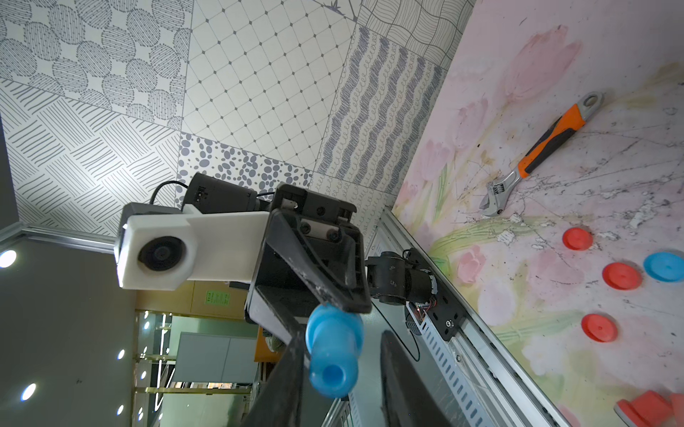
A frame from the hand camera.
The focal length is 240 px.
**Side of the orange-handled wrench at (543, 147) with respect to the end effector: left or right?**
Right

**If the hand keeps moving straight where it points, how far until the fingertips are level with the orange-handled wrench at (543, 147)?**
27.9 cm

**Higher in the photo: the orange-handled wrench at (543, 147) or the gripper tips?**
The orange-handled wrench at (543, 147)

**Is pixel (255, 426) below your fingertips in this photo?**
Yes

